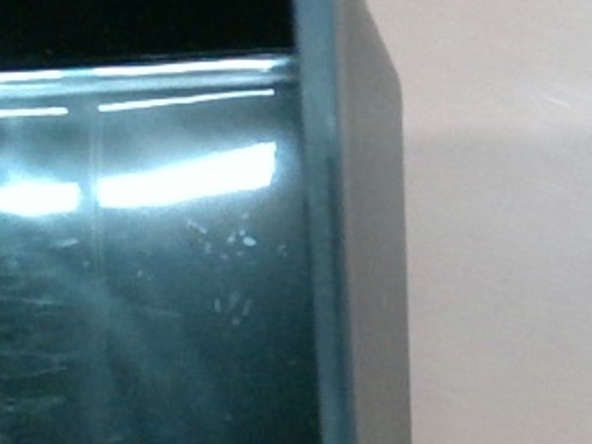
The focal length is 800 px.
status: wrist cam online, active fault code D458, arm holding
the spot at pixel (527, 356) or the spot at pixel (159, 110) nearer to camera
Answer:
The spot at pixel (159, 110)
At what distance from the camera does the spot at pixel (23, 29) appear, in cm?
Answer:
18.8 cm
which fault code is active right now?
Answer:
The active fault code is D458.
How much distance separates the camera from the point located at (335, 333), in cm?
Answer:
9.4 cm
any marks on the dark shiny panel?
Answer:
Yes, it has small pale specks and smudges below the bright glare.
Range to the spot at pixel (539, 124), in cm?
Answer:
35.3 cm
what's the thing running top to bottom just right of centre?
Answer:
It's a grey upright edge or frame piece bordering the dark glossy panel.
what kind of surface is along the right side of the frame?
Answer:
plain, pale pinkish-beige surface
